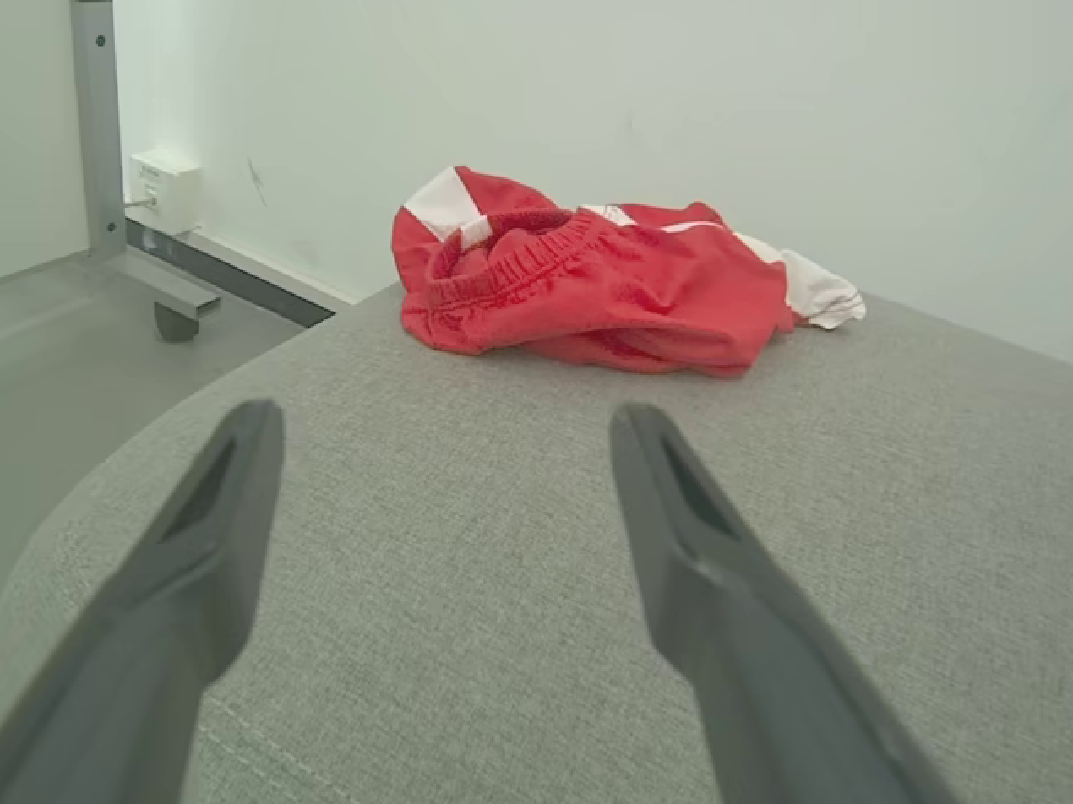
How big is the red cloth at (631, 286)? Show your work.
Actual span ≈ 20.4 cm
Endpoints: (394, 250), (791, 311)
Span in pixels = √((791 - 394)² + (311 - 250)²) = 402 px
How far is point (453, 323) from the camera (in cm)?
39.1
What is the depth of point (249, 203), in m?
1.04
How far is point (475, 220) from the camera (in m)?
0.44
